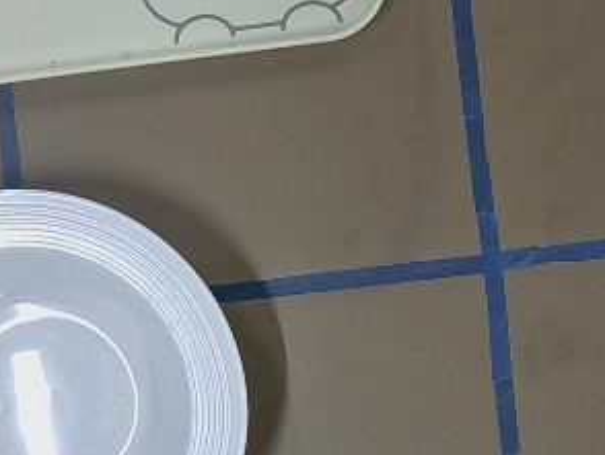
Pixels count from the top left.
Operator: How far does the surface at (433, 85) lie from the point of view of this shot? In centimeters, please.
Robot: approx. 49.8 cm
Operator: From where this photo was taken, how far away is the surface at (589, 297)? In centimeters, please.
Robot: approx. 48.8 cm
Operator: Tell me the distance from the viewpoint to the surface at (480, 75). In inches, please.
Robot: approx. 19.5 in
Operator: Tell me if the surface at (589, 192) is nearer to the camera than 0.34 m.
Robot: no
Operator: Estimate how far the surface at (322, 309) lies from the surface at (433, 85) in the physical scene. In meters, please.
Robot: approx. 0.131 m
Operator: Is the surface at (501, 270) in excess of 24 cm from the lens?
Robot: yes
